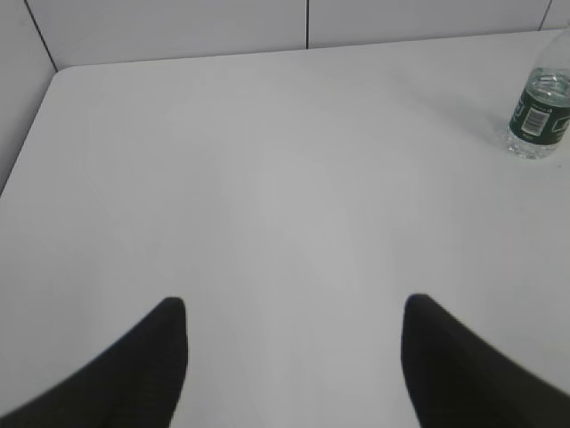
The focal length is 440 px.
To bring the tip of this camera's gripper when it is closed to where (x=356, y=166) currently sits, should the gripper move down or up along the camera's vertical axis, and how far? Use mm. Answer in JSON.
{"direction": "up", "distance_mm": 71}

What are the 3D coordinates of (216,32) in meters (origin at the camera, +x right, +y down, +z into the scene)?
(-0.105, -0.255, 0.675)

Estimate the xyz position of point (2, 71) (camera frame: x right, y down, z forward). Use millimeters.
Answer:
(-352, -159, 550)

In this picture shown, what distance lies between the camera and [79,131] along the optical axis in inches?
23.00

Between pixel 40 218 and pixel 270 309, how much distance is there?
27.9 centimetres

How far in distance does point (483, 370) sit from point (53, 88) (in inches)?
28.10

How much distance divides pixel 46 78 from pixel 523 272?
2.239 feet

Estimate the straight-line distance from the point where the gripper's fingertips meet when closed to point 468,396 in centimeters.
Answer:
5.0

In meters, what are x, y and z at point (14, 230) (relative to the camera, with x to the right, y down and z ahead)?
(-0.288, 0.033, 0.471)

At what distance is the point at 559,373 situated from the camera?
1.167 ft

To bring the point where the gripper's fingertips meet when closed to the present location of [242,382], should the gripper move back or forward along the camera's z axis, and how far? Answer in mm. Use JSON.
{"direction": "forward", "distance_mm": 235}

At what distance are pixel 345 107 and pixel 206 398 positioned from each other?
0.41 m

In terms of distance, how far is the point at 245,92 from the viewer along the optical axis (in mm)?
636

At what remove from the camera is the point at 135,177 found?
0.52 meters

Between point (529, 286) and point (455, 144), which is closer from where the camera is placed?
point (529, 286)

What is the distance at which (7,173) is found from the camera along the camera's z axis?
0.56 m

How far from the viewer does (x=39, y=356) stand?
0.38 meters

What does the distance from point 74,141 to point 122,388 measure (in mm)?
561

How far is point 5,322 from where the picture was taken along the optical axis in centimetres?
39.7

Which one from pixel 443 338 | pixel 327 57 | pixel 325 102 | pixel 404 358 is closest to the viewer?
pixel 443 338

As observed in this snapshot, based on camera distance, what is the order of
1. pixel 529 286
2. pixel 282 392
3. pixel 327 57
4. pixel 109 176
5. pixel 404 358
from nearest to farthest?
pixel 404 358 < pixel 282 392 < pixel 529 286 < pixel 109 176 < pixel 327 57

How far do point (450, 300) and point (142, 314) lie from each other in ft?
0.92

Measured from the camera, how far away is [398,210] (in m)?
0.47

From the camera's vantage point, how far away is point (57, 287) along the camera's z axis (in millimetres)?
422

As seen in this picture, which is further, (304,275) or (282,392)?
(304,275)

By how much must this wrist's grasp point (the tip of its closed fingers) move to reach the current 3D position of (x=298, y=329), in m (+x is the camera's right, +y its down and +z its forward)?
(0.010, 0.082, 0.265)

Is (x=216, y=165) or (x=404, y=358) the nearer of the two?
(x=404, y=358)
